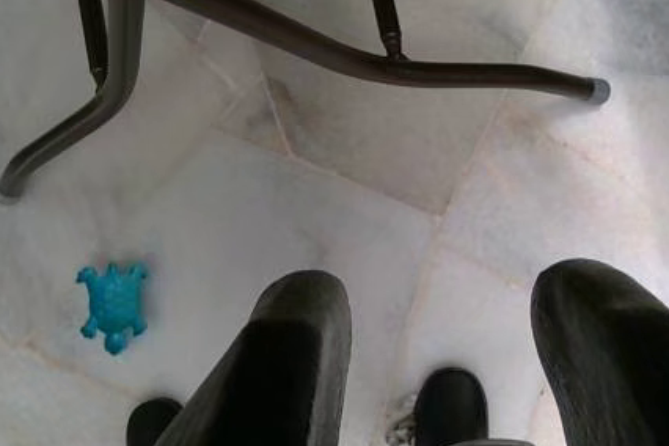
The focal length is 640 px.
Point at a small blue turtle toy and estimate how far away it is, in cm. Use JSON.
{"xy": [115, 303], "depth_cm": 65.1}
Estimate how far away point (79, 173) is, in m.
0.677
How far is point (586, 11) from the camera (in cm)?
66.7
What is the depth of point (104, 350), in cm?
65.8
